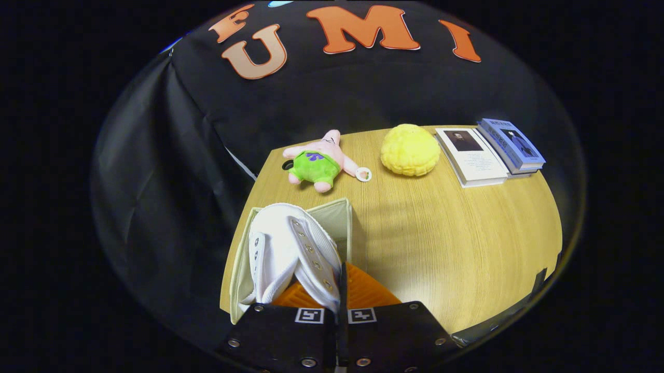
Operator: Estimate depth: pixel (379, 240). (in inches) Return JSON.
Robot: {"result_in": 14.1}
Operator: How far from the camera would you say the wood-grain worktop at (467, 249) is (inches)? Return JSON.
Robot: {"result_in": 10.6}
Operator: What is the distance between the wood-grain worktop at (467, 249) and pixel (450, 283), measured point to point (inches)? Return JSON.
Robot: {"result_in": 3.7}
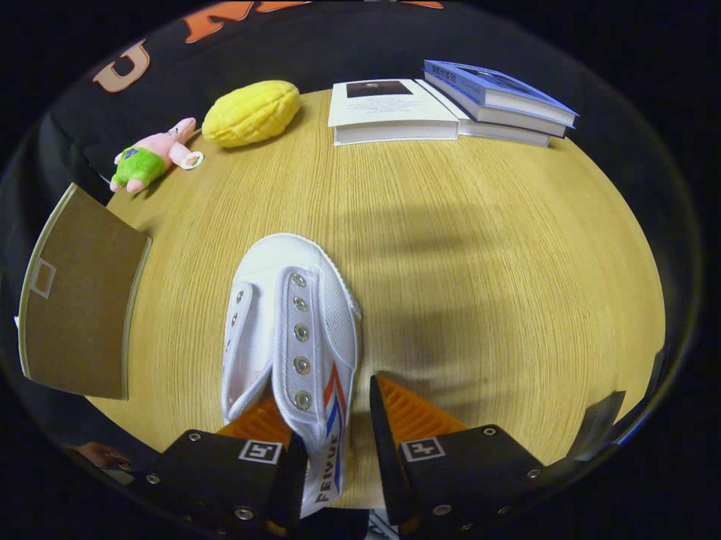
Operator: Estimate depth: pixel (221, 417). (in inches) Return JSON.
Robot: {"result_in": 5.9}
Operator: How far from the camera would you say pixel (380, 359) is (inches)? Return JSON.
Robot: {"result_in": 6.4}
Operator: What is the distance between pixel (271, 220) and the wooden table at (490, 248), measured point to point (inches)? Return JSON.
Robot: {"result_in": 8.4}
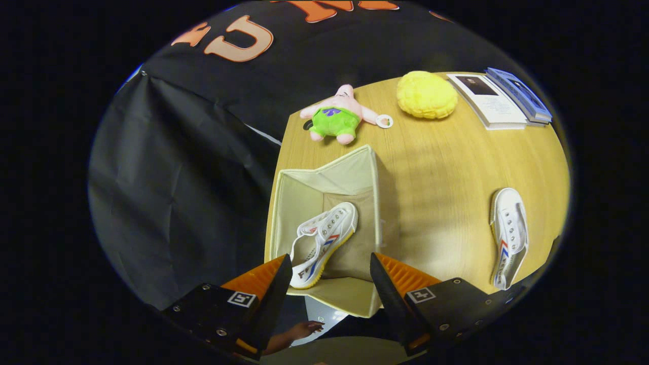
Operator: Estimate depth: the table at (446, 168). (in inches) Return JSON.
Robot: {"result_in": 11.8}
Operator: How far from the camera would you say pixel (325, 83) is (inches)? Return JSON.
Robot: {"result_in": 24.2}
Operator: What is the distance between the beige fabric storage box at (324, 177) and the yellow round cushion at (426, 94), measured point to point (inches)? Return JSON.
Robot: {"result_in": 12.7}
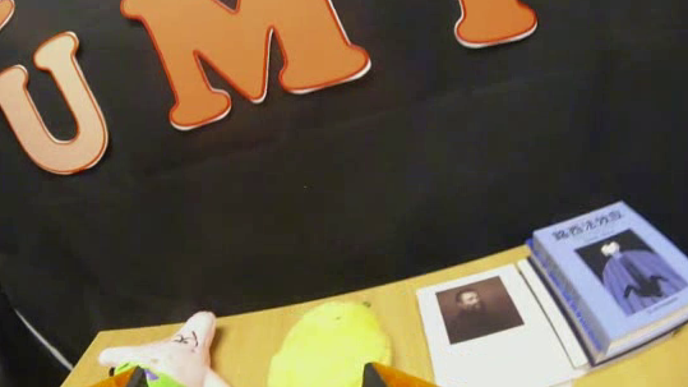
Operator: Estimate depth: the yellow plush at (329, 354). (in inches) Return JSON.
Robot: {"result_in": 19.6}
Operator: How far from the camera would you say the pink star plush at (181, 368) is (inches)? Return JSON.
Robot: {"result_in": 21.8}
Operator: What is the distance between the white book at (492, 335) and the pink star plush at (181, 368), measured point to point (inches)? Return JSON.
Robot: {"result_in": 18.1}
